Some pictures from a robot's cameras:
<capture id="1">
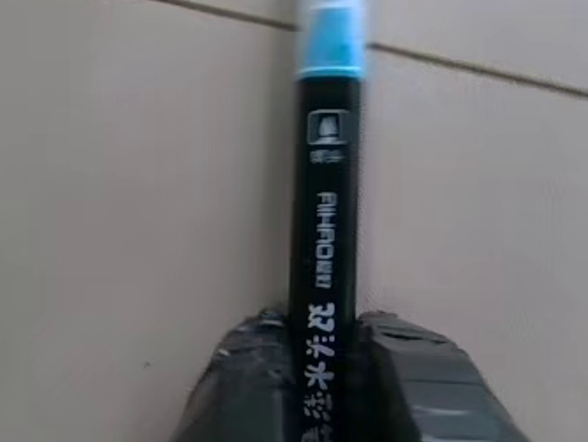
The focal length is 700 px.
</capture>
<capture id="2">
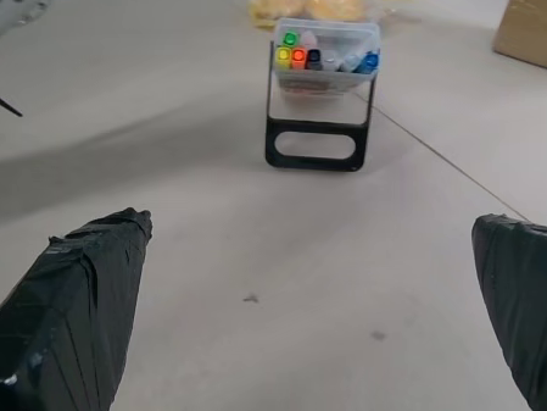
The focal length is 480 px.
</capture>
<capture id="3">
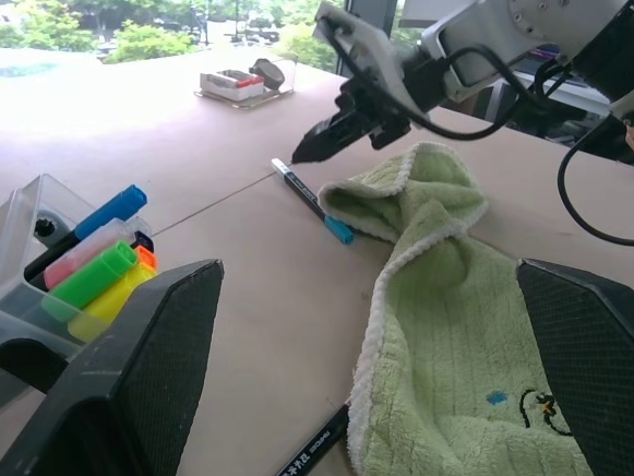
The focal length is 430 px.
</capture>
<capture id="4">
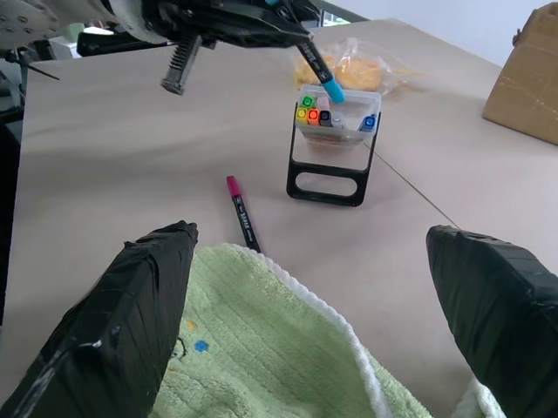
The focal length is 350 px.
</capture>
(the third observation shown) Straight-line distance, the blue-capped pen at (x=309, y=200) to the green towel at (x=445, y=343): 18.2 centimeters.
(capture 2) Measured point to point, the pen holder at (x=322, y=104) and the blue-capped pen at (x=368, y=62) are 12.6 centimeters apart.
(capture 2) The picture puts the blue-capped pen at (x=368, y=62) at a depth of 32.1 centimeters.
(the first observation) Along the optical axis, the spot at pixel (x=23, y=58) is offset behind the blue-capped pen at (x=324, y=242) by 2.2 centimeters.
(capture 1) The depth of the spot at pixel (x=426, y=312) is 11.1 centimeters.
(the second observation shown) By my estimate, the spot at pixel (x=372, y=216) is 35.3 centimeters from the camera.
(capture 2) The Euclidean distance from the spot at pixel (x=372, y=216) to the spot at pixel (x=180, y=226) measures 13.8 centimeters.
